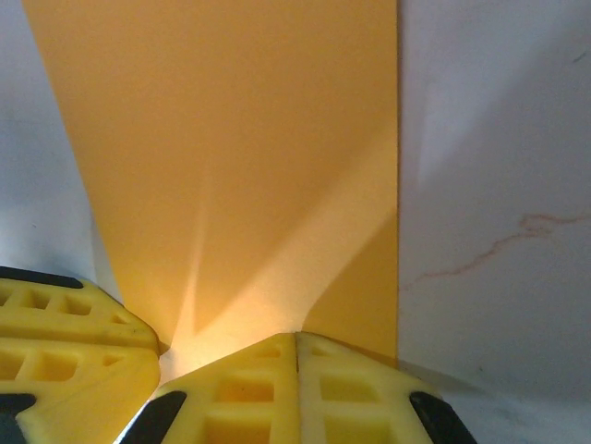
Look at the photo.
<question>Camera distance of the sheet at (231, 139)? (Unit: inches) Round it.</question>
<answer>3 in</answer>
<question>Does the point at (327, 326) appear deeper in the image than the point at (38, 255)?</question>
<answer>nope</answer>
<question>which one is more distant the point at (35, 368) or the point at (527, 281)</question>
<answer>the point at (35, 368)</answer>
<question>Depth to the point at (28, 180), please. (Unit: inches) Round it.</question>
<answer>5 in</answer>
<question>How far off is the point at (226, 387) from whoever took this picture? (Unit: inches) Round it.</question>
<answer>3 in</answer>
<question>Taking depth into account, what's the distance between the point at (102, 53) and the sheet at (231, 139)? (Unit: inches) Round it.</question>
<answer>2 in</answer>
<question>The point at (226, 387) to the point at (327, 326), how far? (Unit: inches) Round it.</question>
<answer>1 in</answer>
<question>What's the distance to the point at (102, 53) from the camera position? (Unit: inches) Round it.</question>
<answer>4 in</answer>
